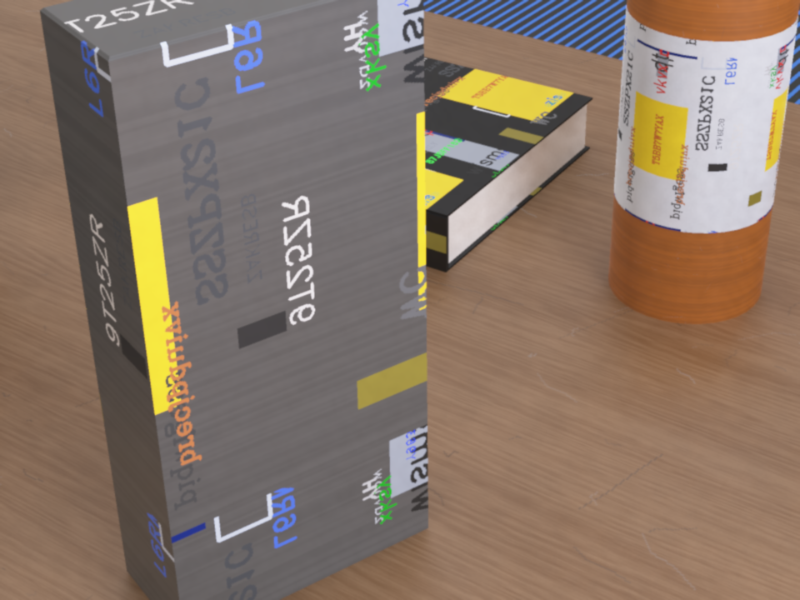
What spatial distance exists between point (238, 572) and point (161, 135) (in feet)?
0.47

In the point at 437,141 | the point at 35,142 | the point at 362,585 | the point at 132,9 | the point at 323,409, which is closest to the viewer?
the point at 132,9

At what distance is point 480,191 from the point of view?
0.62m

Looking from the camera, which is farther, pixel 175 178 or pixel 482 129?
pixel 482 129

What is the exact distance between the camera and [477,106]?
2.217ft

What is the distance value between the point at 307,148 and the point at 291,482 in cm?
10.4

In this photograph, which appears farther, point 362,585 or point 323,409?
point 362,585

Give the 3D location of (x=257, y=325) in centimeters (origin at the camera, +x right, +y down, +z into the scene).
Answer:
(-3.8, 0.7, 39.6)

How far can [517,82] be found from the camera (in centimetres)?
69.7

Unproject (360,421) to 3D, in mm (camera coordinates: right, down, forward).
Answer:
(-11, 35, 435)

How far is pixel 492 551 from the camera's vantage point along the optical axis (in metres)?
0.47

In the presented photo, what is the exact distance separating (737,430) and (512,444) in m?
0.08

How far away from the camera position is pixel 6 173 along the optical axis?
68.5 cm

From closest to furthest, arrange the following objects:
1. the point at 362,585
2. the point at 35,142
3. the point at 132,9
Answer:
the point at 132,9
the point at 362,585
the point at 35,142

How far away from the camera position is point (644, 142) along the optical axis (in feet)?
1.78

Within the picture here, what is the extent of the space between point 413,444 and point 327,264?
7.8cm

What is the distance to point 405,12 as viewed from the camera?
378 mm

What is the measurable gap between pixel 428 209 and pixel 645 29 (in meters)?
0.12

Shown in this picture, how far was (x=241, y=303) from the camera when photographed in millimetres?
389

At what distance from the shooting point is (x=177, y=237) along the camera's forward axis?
0.37 meters

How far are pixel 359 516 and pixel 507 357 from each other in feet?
0.40

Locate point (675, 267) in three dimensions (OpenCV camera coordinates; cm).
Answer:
(10.3, -1.2, 55.9)

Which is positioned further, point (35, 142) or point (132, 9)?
point (35, 142)
